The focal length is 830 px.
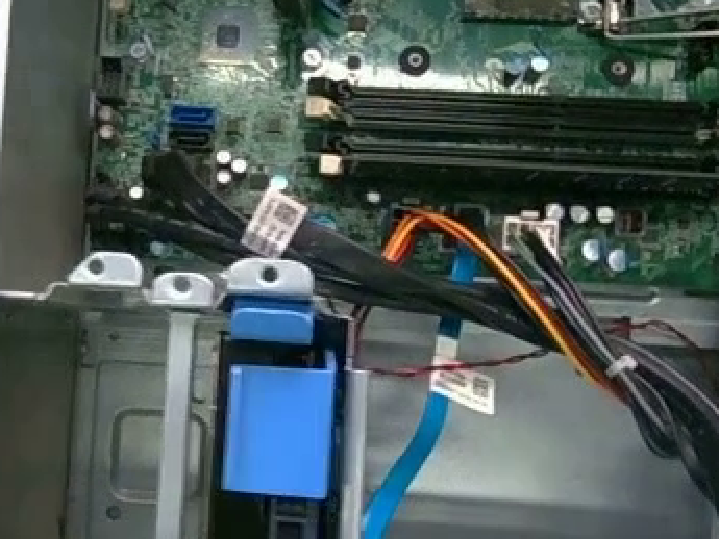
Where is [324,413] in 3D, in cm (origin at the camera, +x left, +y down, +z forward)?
(0.7, 2.9, 16.8)

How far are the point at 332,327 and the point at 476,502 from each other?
0.584ft

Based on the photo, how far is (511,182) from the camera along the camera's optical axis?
0.300 meters

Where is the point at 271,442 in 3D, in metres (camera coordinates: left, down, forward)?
(0.018, 0.035, 0.166)

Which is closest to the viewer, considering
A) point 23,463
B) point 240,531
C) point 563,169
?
point 240,531

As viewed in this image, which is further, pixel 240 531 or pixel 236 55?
pixel 236 55

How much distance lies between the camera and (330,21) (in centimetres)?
31.8

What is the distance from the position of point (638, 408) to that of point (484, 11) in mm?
157

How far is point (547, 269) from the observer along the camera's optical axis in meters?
0.272

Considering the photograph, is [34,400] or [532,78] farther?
[532,78]

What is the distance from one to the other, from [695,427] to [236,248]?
143 mm

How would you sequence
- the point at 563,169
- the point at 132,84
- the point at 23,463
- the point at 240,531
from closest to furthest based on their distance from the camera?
the point at 240,531
the point at 23,463
the point at 563,169
the point at 132,84

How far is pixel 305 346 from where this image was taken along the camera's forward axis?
17.1 cm

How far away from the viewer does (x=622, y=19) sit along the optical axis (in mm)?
321

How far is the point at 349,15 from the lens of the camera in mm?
319

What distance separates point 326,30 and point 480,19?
0.058 meters

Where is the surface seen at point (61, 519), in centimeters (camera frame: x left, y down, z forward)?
(11.3, 9.5, 29.8)

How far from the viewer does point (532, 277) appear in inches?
10.83

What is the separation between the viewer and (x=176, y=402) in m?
0.169

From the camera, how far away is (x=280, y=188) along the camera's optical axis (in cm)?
30.8

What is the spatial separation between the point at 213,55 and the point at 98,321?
0.113 meters

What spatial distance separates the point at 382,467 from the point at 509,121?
13.8cm
